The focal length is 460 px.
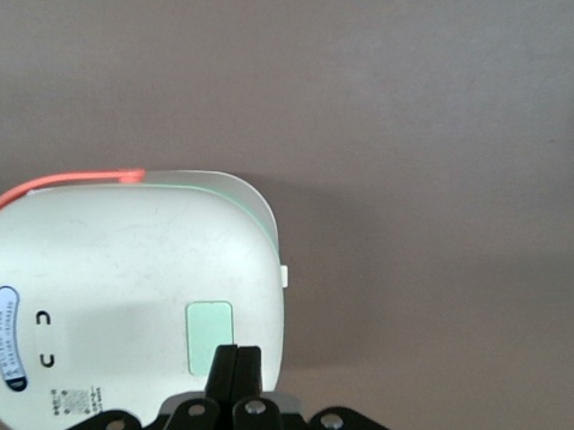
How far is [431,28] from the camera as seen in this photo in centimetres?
40.0

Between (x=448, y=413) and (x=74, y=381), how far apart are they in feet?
1.179

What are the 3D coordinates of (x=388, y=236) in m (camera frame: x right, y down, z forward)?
(0.094, 0.020, 0.432)

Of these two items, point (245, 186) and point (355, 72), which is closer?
point (245, 186)

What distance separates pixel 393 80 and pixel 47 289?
31.9cm

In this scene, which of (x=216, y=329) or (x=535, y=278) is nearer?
(x=216, y=329)

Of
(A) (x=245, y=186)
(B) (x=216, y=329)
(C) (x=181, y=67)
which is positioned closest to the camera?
(B) (x=216, y=329)

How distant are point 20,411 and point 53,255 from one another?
0.100 m

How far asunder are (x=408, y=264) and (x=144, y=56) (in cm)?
30.6

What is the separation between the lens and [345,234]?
43.2cm

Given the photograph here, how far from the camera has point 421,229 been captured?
43.1 centimetres

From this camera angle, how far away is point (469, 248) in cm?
43.5

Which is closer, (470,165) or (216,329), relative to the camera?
(216,329)

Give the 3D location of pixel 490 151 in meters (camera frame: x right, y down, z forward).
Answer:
(0.183, -0.057, 0.419)

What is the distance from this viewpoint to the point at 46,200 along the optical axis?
25.4cm

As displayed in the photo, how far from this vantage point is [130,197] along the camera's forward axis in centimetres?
25.2

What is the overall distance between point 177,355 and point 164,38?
0.278m

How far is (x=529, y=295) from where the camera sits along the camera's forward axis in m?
0.442

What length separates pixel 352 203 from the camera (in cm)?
42.7

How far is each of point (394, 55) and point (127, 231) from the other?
0.925 feet

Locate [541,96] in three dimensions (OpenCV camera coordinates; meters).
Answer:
(0.225, -0.105, 0.410)

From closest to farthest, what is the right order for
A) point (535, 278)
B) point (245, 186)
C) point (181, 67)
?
point (245, 186), point (181, 67), point (535, 278)

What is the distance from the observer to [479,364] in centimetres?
45.5
